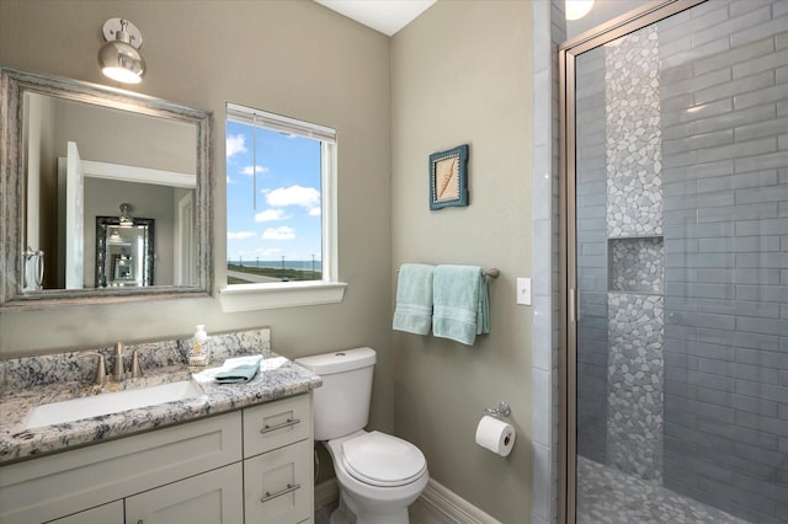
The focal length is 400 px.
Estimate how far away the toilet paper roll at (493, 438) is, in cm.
169.7
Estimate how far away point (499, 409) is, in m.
1.784
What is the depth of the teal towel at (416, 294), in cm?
205.5
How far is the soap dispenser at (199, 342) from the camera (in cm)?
165.7
